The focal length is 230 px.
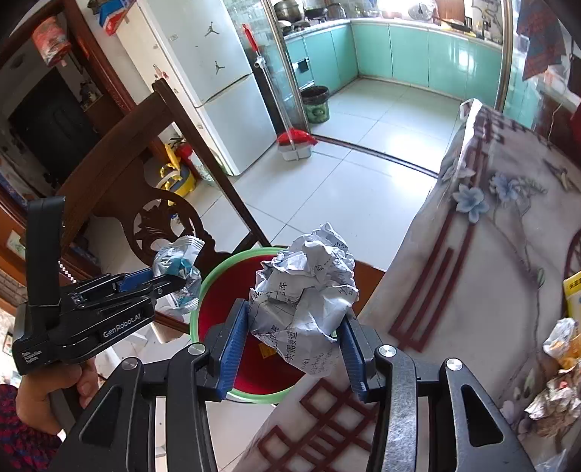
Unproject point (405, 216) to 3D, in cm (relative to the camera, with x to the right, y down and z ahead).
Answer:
(58.2, -10.3, 107.9)

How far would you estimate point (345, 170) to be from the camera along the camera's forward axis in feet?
4.453

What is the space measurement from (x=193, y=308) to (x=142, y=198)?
0.961 feet

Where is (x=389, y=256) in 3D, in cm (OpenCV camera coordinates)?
(44.9, 9.2, 99.1)

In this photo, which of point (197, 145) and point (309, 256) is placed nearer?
point (309, 256)

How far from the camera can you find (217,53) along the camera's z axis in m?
0.993

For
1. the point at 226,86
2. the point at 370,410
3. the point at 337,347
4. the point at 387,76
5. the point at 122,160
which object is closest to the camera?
the point at 337,347

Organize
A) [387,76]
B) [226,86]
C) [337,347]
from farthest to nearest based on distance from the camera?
[387,76] > [226,86] > [337,347]

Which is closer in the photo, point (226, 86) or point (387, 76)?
point (226, 86)

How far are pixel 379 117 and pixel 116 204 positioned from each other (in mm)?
1877

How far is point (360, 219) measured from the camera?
1.140m

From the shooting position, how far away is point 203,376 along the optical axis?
0.064 meters

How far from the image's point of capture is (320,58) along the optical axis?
63.71 inches

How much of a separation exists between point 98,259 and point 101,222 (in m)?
0.587

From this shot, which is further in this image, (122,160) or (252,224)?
(252,224)

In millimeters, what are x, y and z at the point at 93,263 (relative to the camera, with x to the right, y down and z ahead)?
(-1811, 227, 1574)

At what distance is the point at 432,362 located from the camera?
165mm

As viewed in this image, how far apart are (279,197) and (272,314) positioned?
1.293 m

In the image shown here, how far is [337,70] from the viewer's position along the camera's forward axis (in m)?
1.862

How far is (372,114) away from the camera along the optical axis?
65.55 inches

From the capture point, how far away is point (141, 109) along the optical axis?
12.82 inches

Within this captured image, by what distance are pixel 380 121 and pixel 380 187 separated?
29.88 inches

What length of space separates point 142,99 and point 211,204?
97.8 cm
